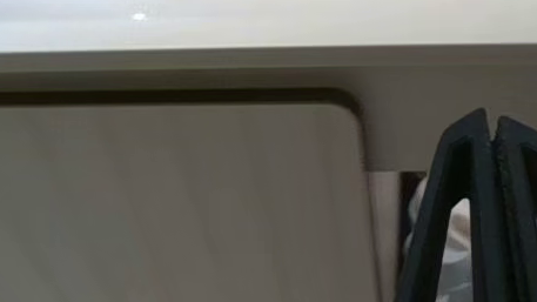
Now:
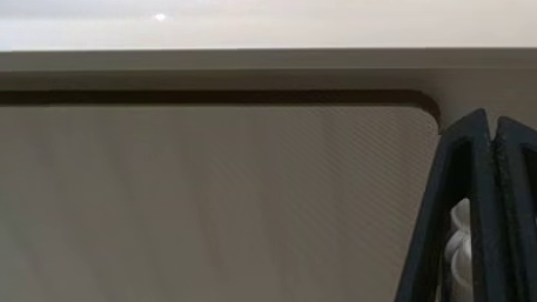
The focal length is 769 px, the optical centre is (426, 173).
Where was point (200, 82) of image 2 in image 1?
[123, 83]
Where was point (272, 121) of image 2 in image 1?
[195, 120]
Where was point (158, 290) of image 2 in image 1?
[102, 289]
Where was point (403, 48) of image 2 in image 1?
[318, 47]
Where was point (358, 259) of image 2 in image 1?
[296, 256]
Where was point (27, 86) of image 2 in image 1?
out of view
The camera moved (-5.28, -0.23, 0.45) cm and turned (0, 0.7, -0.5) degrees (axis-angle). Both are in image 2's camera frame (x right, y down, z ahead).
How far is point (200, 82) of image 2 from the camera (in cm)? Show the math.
Match in image 1: (123, 83)
Lens distortion: small
Without the rotation = (123, 83) rotated by (0, -0.7, 0.5) degrees = (113, 80)
Parallax in x = 113 - 200 = -87 px
Pixels from centre = 113 - 426 = -313 px
Depth = (focal length × move right - pixels from centre × move ahead) / parallax = (769 × (-5.28) - (-313) × 0.45) / (-87) = (-4060.32 - (-140.85)) / (-87) = -3919.47 / (-87) = 45.1 cm
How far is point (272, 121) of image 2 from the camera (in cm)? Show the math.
Match in image 1: (195, 120)
Lens distortion: small
Without the rotation = (195, 120) rotated by (0, -0.7, 0.5) degrees = (185, 118)
Parallax in x = 185 - 272 = -87 px
Pixels from centre = 185 - 426 = -241 px
Depth = (focal length × move right - pixels from centre × move ahead) / parallax = (769 × (-5.28) - (-241) × 0.45) / (-87) = (-4060.32 - (-108.45)) / (-87) = -3951.87 / (-87) = 45.4 cm
